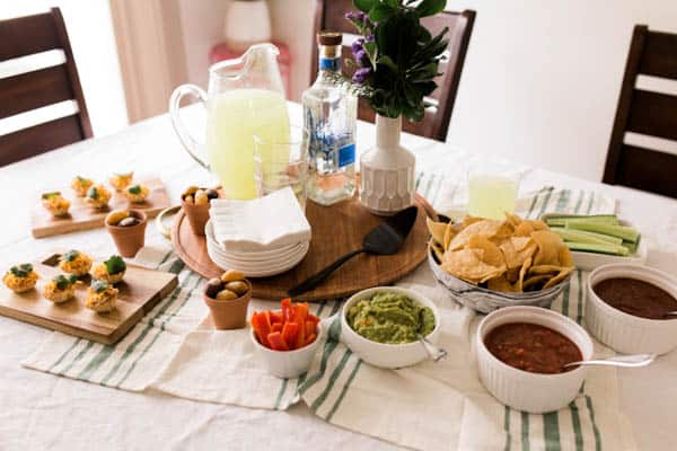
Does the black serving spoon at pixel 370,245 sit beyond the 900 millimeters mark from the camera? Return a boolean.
True
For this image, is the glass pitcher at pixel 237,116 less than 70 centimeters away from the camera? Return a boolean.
False
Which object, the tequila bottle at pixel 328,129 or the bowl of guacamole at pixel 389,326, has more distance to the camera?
tequila bottle
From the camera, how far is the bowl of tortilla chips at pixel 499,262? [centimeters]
128.0
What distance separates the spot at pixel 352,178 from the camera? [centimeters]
160.1
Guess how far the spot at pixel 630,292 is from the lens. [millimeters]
1285
